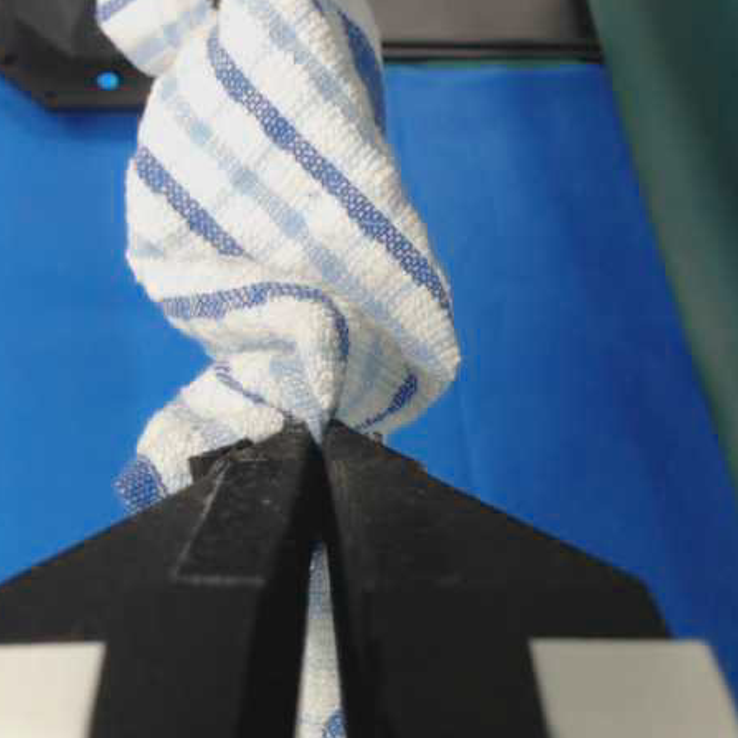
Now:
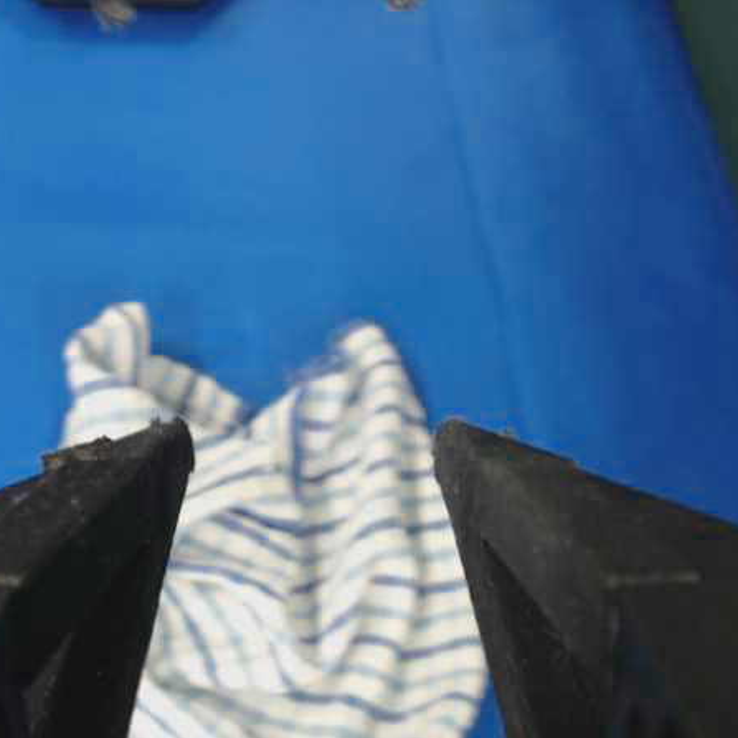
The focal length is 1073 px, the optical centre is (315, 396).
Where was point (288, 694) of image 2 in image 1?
hidden
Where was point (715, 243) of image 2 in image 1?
[603, 280]
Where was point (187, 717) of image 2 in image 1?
hidden
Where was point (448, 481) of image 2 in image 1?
on the gripper
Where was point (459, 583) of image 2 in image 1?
hidden
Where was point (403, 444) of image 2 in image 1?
hidden
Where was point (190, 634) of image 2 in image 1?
hidden
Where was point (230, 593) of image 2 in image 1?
hidden
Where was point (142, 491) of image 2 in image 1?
on the gripper
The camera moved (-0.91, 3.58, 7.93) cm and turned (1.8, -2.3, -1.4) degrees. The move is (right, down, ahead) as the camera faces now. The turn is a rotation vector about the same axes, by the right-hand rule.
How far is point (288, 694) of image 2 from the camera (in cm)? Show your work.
Same point in image 1: hidden, so can't triangulate
Estimated depth ≈ 42.5 cm
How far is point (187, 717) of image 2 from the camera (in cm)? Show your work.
Same point in image 1: hidden, so can't triangulate
Estimated depth ≈ 41.1 cm
